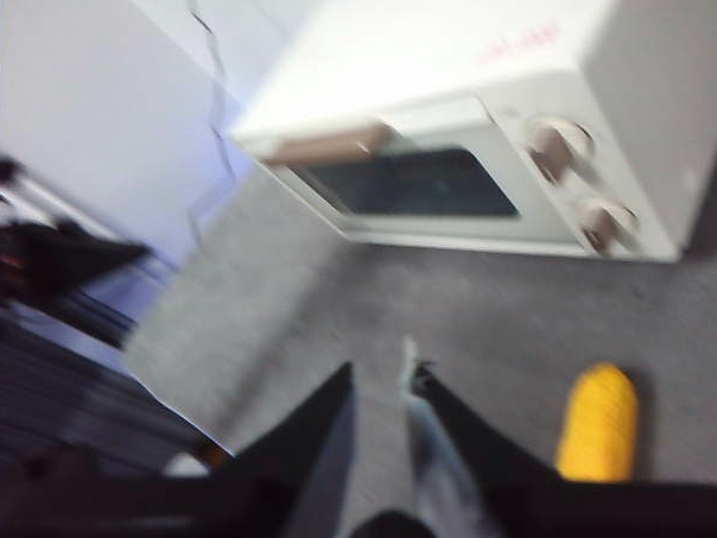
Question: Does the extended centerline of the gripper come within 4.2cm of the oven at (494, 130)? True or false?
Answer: false

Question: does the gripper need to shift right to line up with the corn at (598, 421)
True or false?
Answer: true

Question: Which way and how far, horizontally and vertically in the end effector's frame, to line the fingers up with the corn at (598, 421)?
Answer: right by 13.0cm, down by 12.9cm

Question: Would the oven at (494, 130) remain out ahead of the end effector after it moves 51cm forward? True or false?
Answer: false

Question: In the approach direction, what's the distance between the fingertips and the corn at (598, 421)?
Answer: 15.4cm

